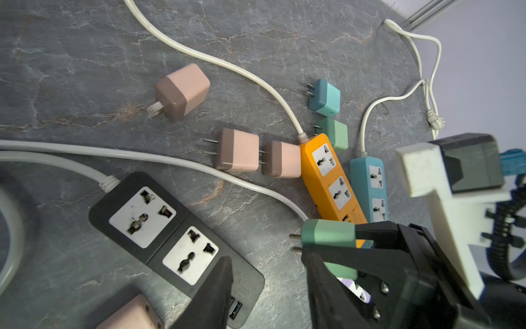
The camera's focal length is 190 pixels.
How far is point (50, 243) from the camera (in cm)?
14.4
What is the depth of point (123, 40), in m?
0.190
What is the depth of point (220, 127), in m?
0.224
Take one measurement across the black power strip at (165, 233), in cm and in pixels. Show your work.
Actual span ≈ 15.6 cm
Endpoints: (110, 192), (256, 301)
Span in pixels = √((256 − 110)² + (301 − 192)²) = 182 px
